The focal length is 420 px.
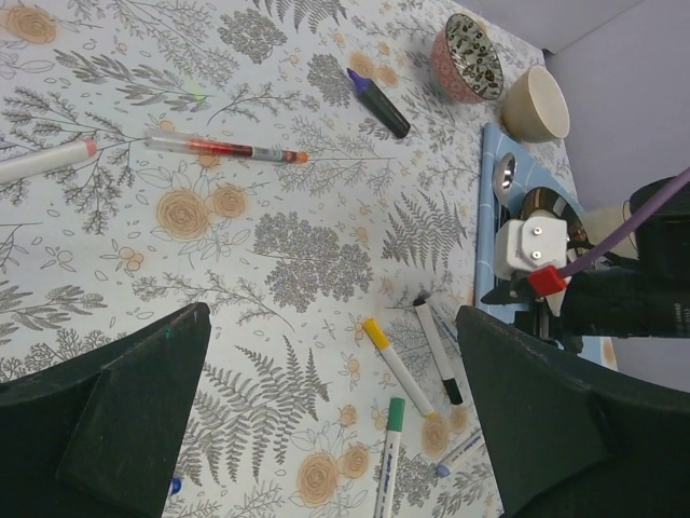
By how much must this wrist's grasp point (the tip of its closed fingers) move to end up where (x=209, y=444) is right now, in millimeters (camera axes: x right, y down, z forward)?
(-89, 111, 150)

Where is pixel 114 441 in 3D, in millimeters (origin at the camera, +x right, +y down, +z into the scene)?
(-47, 37, 88)

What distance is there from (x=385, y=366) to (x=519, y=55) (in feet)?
2.122

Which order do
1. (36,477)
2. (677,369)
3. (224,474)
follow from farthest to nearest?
(677,369), (224,474), (36,477)

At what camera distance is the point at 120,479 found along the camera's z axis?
0.295ft

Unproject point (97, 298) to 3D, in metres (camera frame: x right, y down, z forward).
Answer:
(-0.157, 0.023, 0.276)

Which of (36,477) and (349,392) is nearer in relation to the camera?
(36,477)

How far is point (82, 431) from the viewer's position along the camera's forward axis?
0.077 m

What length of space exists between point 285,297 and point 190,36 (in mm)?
238

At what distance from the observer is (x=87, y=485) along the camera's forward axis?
78 mm

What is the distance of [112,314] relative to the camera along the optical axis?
11.01 inches

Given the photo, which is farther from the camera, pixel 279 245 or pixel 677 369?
pixel 677 369

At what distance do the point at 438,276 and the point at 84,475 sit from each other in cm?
44.2

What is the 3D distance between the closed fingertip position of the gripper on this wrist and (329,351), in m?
0.236

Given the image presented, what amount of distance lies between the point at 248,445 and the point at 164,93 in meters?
0.281

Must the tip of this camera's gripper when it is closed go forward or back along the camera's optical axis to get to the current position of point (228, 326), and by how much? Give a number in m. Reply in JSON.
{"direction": "forward", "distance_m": 0.176}

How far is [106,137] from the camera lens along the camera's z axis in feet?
0.984

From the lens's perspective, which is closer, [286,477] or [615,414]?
[615,414]

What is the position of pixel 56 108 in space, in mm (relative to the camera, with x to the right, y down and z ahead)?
(-191, -105, 285)

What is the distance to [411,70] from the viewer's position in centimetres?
54.1

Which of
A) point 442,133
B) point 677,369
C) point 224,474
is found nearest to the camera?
point 224,474

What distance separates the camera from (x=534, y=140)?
64.4cm

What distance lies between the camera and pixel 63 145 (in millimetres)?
283

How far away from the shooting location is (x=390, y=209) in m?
0.463

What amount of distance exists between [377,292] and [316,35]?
0.283 meters

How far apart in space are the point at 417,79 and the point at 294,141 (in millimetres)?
237

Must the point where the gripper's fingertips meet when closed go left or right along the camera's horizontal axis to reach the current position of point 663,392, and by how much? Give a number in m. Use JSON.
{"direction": "right", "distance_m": 0.061}
